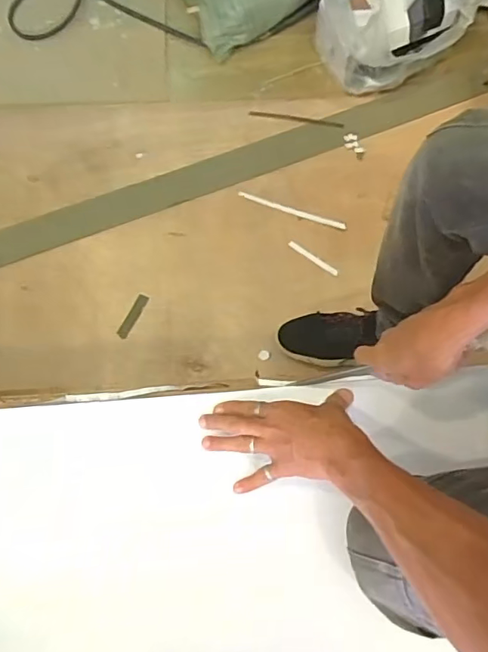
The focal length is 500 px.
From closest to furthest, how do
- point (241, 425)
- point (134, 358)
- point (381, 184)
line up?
point (241, 425), point (134, 358), point (381, 184)

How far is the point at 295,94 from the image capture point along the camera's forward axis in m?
1.160

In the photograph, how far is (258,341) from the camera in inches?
38.46

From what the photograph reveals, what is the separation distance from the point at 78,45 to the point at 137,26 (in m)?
0.146

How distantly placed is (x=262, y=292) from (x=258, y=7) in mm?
658

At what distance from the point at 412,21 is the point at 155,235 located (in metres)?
0.702

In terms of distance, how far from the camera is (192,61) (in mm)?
1175

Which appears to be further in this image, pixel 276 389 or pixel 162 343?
pixel 162 343

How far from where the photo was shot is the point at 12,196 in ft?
3.481

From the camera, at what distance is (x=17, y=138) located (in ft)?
3.573

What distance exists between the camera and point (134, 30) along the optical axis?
1.203m

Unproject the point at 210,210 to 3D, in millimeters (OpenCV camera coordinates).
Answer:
(-70, -239, 1048)

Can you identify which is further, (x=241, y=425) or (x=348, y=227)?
(x=348, y=227)

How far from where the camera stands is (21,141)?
1090mm

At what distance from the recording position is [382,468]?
0.388m

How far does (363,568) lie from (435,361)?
7.63 inches

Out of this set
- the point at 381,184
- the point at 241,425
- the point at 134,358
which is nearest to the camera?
the point at 241,425

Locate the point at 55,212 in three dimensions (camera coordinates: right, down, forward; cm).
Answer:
(-39.7, -23.8, 106.1)

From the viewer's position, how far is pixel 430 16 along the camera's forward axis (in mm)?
1052

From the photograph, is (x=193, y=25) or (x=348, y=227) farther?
(x=193, y=25)

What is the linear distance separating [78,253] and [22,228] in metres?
0.132

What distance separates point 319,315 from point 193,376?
0.265m

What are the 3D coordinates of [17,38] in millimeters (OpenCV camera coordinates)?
(-523, -663, 1165)
